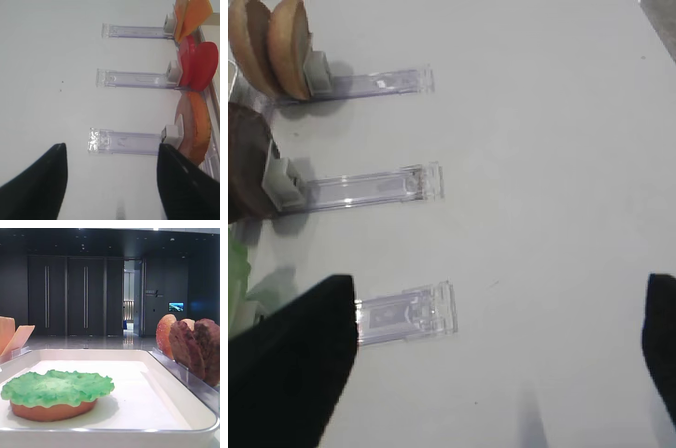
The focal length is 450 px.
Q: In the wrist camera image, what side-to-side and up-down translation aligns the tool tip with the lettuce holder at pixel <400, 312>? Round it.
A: 7cm left, then 13cm down
